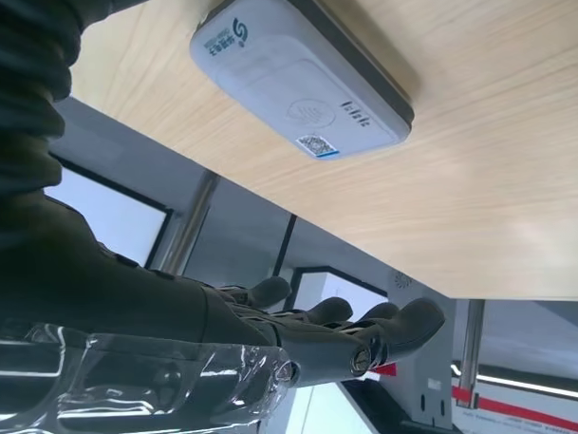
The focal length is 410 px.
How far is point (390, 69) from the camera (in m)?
0.25
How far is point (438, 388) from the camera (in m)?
1.34
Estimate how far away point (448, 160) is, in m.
0.32
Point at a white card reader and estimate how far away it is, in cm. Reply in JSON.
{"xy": [275, 51], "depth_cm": 21.3}
